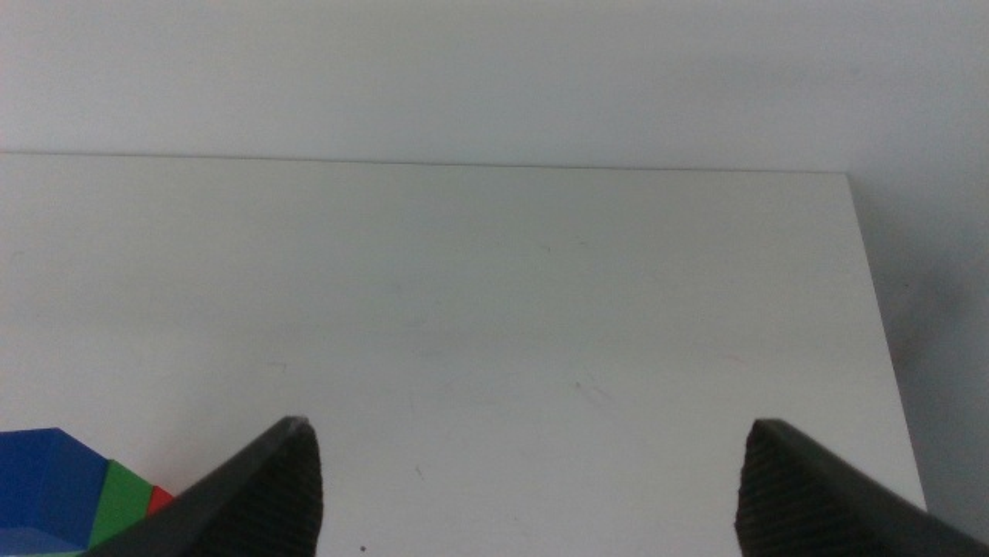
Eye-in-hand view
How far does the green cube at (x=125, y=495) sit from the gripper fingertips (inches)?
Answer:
Approx. 15.4in
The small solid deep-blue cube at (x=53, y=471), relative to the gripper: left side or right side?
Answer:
Left
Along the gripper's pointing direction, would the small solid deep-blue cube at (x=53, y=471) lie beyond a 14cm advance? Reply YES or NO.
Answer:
YES
